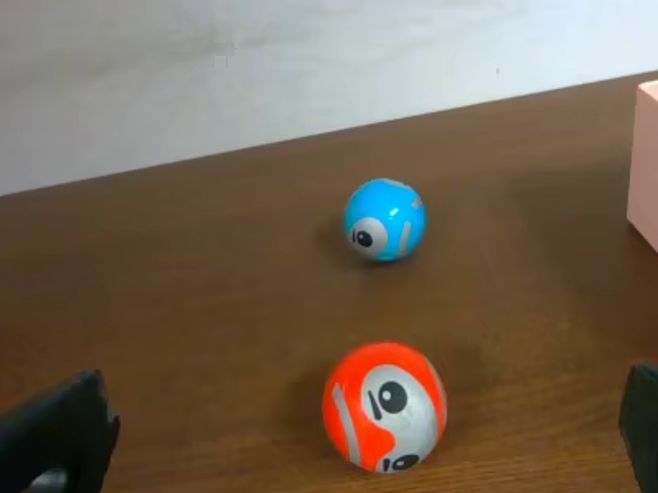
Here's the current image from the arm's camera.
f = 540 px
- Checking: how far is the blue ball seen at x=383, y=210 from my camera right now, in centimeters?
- 36.9 centimeters.
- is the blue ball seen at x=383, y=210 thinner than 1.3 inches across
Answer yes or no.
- No.
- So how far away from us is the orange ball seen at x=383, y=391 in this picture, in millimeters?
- 229 millimeters.
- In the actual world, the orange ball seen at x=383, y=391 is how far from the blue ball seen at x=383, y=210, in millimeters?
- 159 millimeters.
